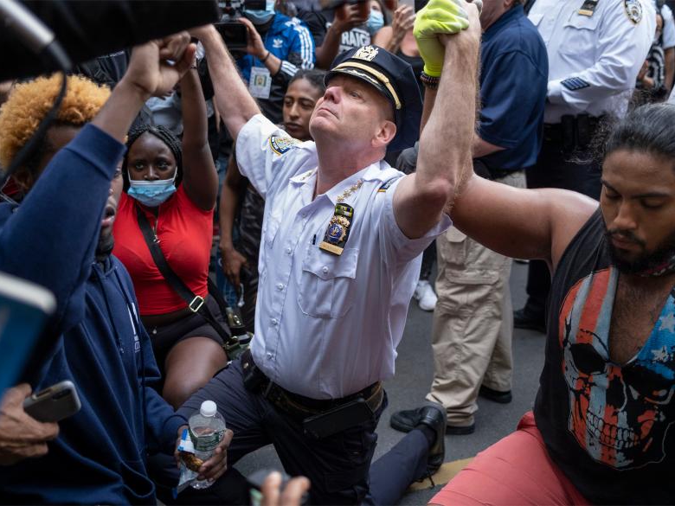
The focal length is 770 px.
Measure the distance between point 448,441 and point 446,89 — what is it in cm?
232

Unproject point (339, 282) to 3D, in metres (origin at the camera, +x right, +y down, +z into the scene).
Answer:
(0.01, 0.09, 2.44)

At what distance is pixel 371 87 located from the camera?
2.63m

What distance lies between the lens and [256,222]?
4.20 metres

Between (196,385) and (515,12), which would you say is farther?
(515,12)

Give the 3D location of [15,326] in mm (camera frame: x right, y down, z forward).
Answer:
(-308, 70, 738)

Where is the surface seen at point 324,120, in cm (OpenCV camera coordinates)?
(-4, -44, 253)

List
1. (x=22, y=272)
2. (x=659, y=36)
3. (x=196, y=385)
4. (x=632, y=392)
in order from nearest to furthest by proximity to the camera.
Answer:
(x=22, y=272) → (x=632, y=392) → (x=196, y=385) → (x=659, y=36)

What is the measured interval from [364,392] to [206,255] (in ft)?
3.89

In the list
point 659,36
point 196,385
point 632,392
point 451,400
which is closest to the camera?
point 632,392

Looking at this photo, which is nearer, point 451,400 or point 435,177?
point 435,177

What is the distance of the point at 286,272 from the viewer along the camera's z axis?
2556 mm

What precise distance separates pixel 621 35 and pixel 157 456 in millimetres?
3379

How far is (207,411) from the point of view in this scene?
261 cm

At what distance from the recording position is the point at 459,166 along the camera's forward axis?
6.92 ft

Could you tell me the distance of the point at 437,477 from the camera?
11.6 ft

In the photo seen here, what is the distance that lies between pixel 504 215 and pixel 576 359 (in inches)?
19.2

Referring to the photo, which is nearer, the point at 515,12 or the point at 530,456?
the point at 530,456

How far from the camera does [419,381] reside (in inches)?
171

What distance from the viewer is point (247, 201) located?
424cm

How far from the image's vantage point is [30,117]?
75.5 inches

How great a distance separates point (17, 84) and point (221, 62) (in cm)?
81

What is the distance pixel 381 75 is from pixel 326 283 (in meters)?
0.74
